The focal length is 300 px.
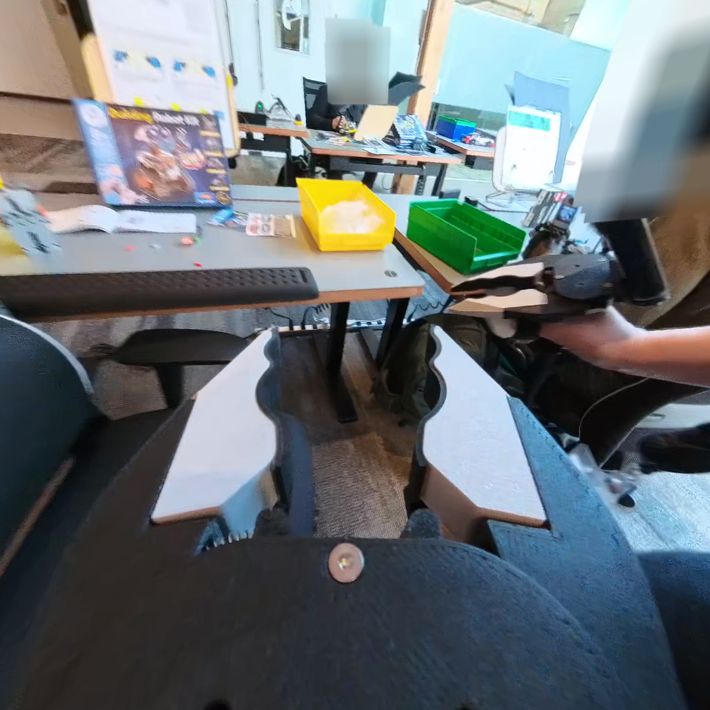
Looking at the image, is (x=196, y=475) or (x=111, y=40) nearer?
(x=196, y=475)

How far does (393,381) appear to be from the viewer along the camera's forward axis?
1067mm

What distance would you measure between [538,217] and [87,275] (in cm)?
142.9

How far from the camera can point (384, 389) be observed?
109.9 centimetres

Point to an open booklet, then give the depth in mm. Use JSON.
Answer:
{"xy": [119, 223], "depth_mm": 730}

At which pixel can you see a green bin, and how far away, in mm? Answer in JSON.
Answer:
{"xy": [465, 238], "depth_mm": 766}

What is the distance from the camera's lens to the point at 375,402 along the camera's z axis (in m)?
1.34

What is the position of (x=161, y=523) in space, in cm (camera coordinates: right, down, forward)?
(-3.9, 3.4, 6.0)

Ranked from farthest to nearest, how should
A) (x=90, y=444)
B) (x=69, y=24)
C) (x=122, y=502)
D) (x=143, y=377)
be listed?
(x=69, y=24) > (x=143, y=377) > (x=90, y=444) > (x=122, y=502)

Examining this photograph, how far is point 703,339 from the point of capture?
28.2cm

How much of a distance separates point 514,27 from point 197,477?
6106 millimetres

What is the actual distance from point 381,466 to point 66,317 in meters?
0.98

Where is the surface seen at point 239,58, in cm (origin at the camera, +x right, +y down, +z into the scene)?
(-143.1, -366.9, 368.8)

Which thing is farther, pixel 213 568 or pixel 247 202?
pixel 247 202

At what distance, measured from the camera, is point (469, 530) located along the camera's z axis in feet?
0.21

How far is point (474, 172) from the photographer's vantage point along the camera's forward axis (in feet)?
12.80

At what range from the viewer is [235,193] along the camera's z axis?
101.7cm

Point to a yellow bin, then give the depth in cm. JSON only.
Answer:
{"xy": [345, 219], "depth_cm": 79.8}

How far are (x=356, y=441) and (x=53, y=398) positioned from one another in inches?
35.95

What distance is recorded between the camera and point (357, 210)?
2.582 feet

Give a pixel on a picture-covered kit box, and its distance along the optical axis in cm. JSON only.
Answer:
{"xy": [154, 154], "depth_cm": 78.4}
